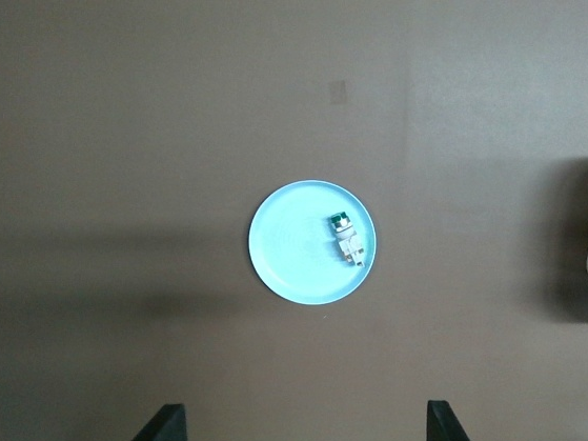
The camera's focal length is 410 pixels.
Need to align with the white-and-green component located at (346, 238): what's my horizontal and vertical correction? 1.0 inches right, 2.0 inches up
Still short of the white-and-green component located at (346, 238) after the jaws advance 40 inches straight ahead? Write 1 for yes and 0 for no. 0
